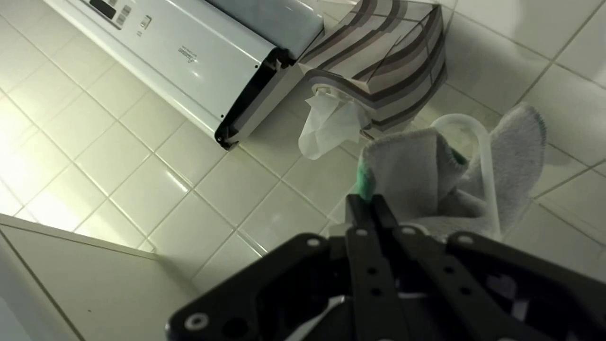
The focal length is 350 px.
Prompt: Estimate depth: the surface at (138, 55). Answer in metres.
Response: Somewhere near 0.595 metres.

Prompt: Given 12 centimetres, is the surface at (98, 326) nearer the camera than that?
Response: Nope

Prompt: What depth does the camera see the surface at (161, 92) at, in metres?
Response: Its depth is about 0.582 metres.

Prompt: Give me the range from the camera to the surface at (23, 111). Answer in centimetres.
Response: The depth is 71.2 centimetres.

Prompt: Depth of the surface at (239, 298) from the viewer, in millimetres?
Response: Roughly 92 millimetres.

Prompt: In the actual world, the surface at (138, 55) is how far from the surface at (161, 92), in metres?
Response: Approximately 0.080 metres.

